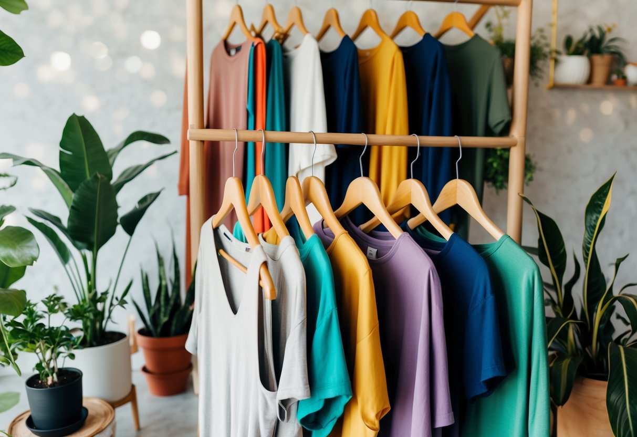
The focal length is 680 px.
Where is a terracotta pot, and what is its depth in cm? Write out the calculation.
Location: (164, 353)
Endpoints: (137, 343), (190, 361)
Size in the image = sqrt((190 - 137)^2 + (361 - 343)^2) = 56 px
True size ≈ 16.6 cm
Depth = focal length * true size / size in the image = 680 * 16.6 / 56 = 201.6 cm
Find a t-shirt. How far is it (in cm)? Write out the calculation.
Location: (477, 107)
Endpoints: (466, 237), (479, 36)
Size in the image = sqrt((479 - 466)^2 + (237 - 36)^2) = 201 px
True size ≈ 58.5 cm
Depth = focal length * true size / size in the image = 680 * 58.5 / 201 = 197.9 cm
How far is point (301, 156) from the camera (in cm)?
184.7
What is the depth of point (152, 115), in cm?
225.1
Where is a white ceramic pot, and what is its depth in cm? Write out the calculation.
Location: (105, 370)
Endpoints: (105, 344), (105, 400)
Size in the image = 400 - 344 = 56 px
True size ≈ 14.6 cm
Depth = focal length * true size / size in the image = 680 * 14.6 / 56 = 177.3 cm
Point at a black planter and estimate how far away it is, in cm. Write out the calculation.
Location: (55, 402)
Endpoints: (31, 418), (81, 384)
Size in the image = sqrt((81 - 31)^2 + (418 - 384)^2) = 60 px
True size ≈ 14.0 cm
Depth = focal length * true size / size in the image = 680 * 14.0 / 60 = 158.7 cm
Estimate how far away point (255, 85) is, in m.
1.89
